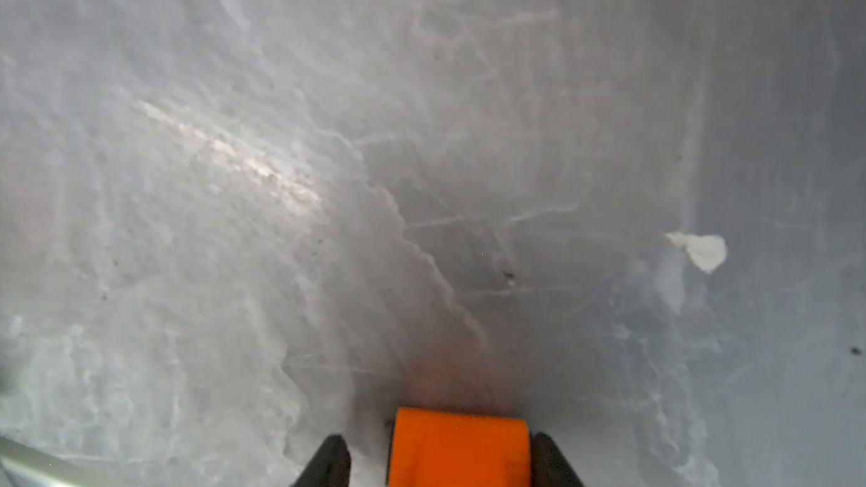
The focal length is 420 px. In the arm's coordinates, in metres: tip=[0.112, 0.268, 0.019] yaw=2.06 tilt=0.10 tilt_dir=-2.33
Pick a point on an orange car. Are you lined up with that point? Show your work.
Orange car: pixel (459, 475)
Going straight down, the gripper lands at: (431, 456)
Gap right in the picture ~ 0.006 m
Gap up in the picture ~ 0.005 m (as if seen from straight overhead; perspective puts the point's pixel below the landing spot)
Picture right, in the arm's axes = (cos(yaw), sin(yaw)) = (cos(2.06), sin(2.06)) = (-0.470, 0.883)
Picture up, in the arm's axes = (-sin(yaw), cos(yaw)) = (-0.883, -0.470)
Move = gap right * picture right + gap up * picture up = 0.006 * (-0.470, 0.883) + 0.005 * (-0.883, -0.470) = (-0.007, 0.003) m
Goal = tip + move = (0.112, 0.268) + (-0.007, 0.003) = (0.105, 0.271) m
Length of the move = sqrt((-0.007)**2 + 0.003**2) = 0.008 m
Lined up (within 0.02 m)? 0.008 < 0.02, so yes
